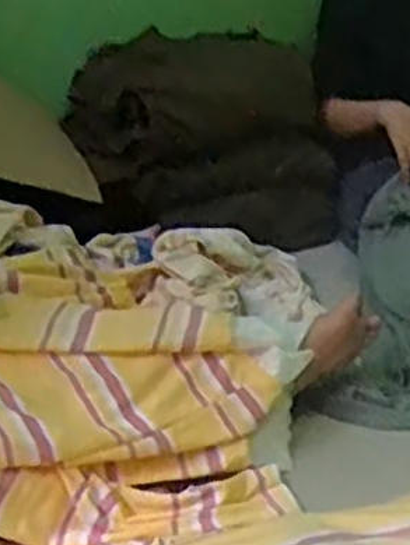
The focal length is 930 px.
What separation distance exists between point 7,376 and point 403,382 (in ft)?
1.776

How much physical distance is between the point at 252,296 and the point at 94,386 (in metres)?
0.494

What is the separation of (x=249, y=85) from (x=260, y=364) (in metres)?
0.618

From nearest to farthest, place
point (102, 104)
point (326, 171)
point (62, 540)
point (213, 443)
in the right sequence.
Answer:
point (62, 540) < point (213, 443) < point (102, 104) < point (326, 171)

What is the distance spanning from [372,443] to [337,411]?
0.064 meters

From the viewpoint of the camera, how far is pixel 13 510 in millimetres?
909

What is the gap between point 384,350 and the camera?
53.98 inches

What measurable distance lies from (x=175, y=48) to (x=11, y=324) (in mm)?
657

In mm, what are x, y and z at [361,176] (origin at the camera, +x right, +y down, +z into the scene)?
(280, -168, 1692)

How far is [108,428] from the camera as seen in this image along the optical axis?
3.245ft

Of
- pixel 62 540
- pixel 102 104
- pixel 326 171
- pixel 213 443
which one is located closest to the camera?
pixel 62 540

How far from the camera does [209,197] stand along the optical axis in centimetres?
161.1

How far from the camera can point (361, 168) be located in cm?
168.6

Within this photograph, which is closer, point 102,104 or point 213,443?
point 213,443

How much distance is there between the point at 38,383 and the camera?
0.995 m

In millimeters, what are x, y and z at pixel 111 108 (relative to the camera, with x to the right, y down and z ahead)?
(-144, -249, 1509)

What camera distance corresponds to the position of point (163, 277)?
132.9 centimetres

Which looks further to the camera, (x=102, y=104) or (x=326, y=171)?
(x=326, y=171)

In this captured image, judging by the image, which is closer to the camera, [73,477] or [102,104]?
[73,477]

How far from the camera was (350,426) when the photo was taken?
1185mm

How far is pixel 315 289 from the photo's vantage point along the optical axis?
5.091ft

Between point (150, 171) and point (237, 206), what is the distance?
0.571 ft

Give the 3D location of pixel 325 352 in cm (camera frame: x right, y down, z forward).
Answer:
(14.7, 9.8, 113.5)
